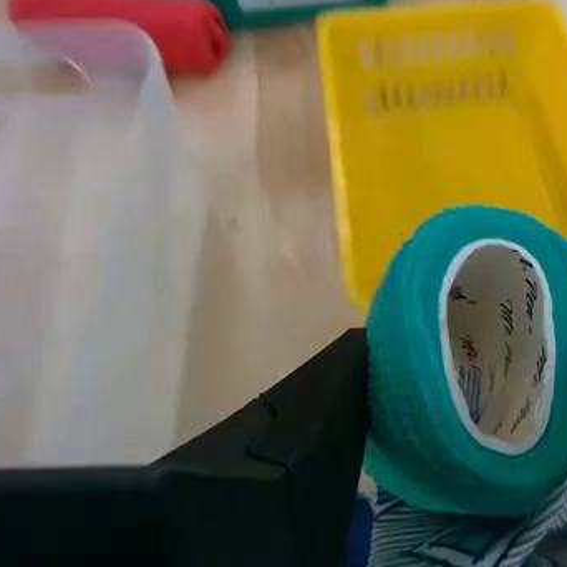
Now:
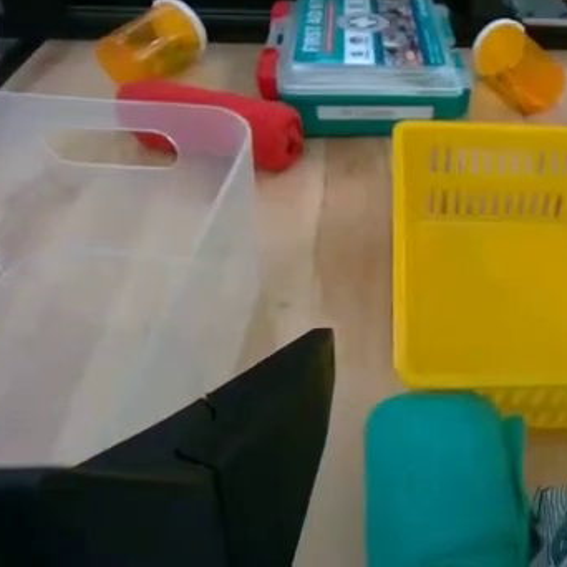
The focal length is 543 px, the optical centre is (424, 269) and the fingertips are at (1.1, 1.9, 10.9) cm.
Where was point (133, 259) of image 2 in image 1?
[69, 195]
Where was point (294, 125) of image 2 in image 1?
[213, 21]
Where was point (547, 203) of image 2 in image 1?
[492, 83]
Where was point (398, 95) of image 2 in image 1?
out of view
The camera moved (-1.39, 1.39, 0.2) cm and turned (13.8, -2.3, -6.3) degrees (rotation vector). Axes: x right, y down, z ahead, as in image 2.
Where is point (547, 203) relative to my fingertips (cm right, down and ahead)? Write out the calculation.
Same point in image 1: (492, 83)
Lens distortion: small
Without the rotation = (492, 83) rotated by (-13.8, 2.3, 6.3) degrees = (523, 229)
Parallax in y = 229 − 203 = 26 px
Pixels from centre = 229 − 269 = -40 px
Depth = (focal length × move down − pixels from centre × move ahead) ÷ parallax = (543 × 1.39 − (-40) × 0.2) ÷ 26 = (754.77 − (-8)) ÷ 26 = 762.77 ÷ 26 = 29.3 cm
Right of the camera = (x − centre x) × depth ÷ focal length = (547 − 424) × 29.3 ÷ 543 = 6.6 cm
Down from the camera = (y − centre y) × depth ÷ focal length = (203 − 269) × 29.3 ÷ 543 = -3.6 cm
From the fingertips = (right, down, depth) − fingertips = (6.6, -3.6, 29.3) − (1.1, 1.9, 10.9) = (5.5, -5.5, 18.4) cm
Between the fingers? no
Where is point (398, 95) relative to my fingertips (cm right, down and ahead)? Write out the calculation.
Same point in image 1: out of view, so can't triangulate
Estimated depth ≈ 34.1 cm
Right of the camera = (x − centre x) × depth ÷ focal length = (398 − 424) × 34.1 ÷ 543 = -1.6 cm
Down from the camera = (y − centre y) × depth ÷ focal length = (95 − 269) × 34.1 ÷ 543 = -10.9 cm
From the fingertips = (right, down, depth) − fingertips = (-1.6, -10.9, 34.1) − (1.1, 1.9, 10.9) = (-2.7, -12.8, 23.2) cm
Between the fingers? no
